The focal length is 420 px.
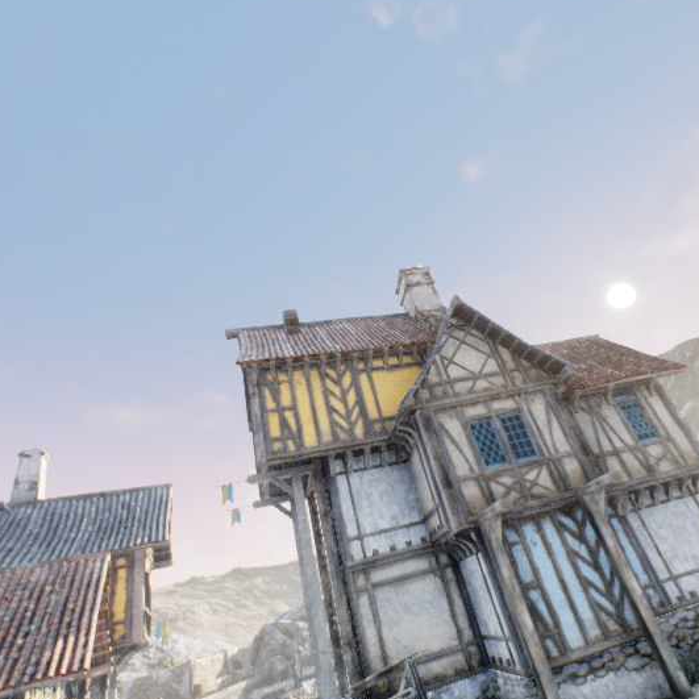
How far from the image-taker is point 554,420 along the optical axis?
11004 mm

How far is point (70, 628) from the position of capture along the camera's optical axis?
10662mm

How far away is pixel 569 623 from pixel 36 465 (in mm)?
20995

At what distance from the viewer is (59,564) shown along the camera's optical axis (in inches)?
497

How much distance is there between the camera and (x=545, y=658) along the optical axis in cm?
779

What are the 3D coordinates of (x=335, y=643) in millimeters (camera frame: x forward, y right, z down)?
(12209, -397, 8698)

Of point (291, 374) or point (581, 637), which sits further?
point (291, 374)

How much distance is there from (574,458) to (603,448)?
220cm

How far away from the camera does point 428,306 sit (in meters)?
17.1

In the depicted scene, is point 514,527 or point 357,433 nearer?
point 514,527

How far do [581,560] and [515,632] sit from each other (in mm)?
2318

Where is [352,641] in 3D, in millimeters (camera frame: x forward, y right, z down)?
(10013, 88, 7117)

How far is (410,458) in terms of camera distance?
40.0ft

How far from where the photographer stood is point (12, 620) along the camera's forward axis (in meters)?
10.8

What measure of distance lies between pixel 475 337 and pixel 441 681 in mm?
8781

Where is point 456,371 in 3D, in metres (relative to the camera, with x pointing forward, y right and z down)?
(11.74, 3.04, 0.67)

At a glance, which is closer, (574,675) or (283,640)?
(574,675)

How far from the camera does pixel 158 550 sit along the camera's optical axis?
65.3 ft

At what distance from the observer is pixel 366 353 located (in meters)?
13.7

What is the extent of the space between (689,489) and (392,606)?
941 cm

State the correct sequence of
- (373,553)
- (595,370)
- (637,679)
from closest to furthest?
(637,679), (373,553), (595,370)

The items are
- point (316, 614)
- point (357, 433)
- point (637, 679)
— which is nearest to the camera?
point (637, 679)

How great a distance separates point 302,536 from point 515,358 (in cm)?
777
